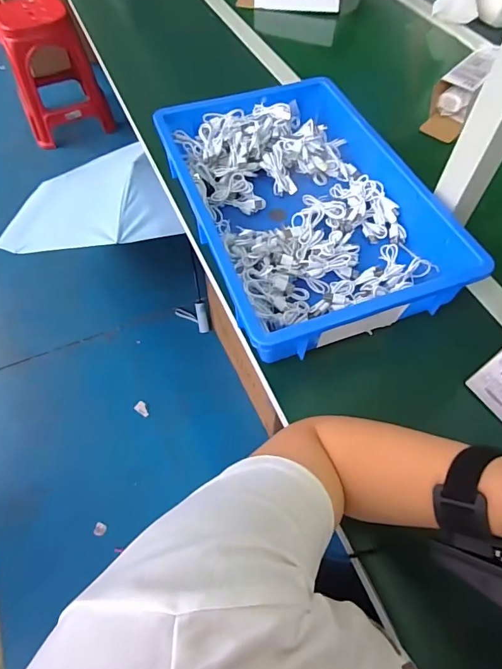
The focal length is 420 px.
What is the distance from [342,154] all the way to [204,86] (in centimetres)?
176.1

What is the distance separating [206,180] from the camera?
0.61 metres

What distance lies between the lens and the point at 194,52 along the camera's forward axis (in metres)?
2.02

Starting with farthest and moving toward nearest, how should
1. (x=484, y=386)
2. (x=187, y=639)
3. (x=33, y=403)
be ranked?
1. (x=33, y=403)
2. (x=484, y=386)
3. (x=187, y=639)

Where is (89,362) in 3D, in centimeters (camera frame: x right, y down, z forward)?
(-55.7, 9.8, 145.5)

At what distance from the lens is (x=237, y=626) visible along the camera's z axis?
0.17 metres

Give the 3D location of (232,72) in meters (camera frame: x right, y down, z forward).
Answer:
(-0.094, -1.296, 2.073)

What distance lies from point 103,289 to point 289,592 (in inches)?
58.75

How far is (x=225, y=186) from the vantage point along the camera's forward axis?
61.2 cm

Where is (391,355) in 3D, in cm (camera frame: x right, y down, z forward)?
(18.1, 2.7, 54.1)

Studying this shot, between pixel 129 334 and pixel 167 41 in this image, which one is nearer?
pixel 129 334

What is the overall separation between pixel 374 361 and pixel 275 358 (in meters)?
0.15

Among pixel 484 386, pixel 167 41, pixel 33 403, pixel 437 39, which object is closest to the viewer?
pixel 484 386

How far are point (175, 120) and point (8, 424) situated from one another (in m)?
1.10

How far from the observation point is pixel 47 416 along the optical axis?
1.36 meters

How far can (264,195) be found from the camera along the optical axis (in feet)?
2.07

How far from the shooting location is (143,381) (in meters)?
1.50

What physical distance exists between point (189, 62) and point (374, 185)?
1908 millimetres

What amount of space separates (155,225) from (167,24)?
167.9cm

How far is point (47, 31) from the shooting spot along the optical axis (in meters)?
1.64

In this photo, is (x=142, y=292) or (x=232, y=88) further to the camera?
(x=232, y=88)

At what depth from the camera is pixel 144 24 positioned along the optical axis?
6.588 ft

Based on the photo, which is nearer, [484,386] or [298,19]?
[484,386]
